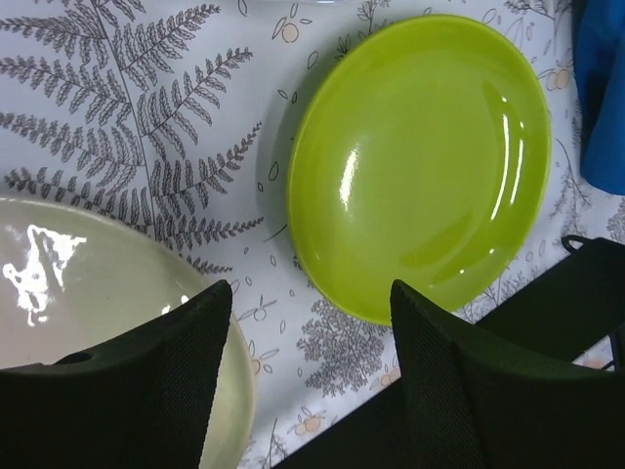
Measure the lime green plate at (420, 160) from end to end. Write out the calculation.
Real size ≈ 14.7 cm
Opposite edges: (368, 320), (468, 20)
Size in the image = √((468 − 368)² + (320 − 20)²) = 316 px
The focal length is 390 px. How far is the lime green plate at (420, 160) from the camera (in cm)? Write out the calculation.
Distance = focal length × real size ÷ size in the image = 390 × 14.7 ÷ 316 = 18.1 cm
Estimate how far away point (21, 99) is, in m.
0.136
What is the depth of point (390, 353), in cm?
23.5
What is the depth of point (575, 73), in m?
0.219
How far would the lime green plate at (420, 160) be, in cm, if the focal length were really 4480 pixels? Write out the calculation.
Distance = focal length × real size ÷ size in the image = 4480 × 14.7 ÷ 316 = 208.4 cm
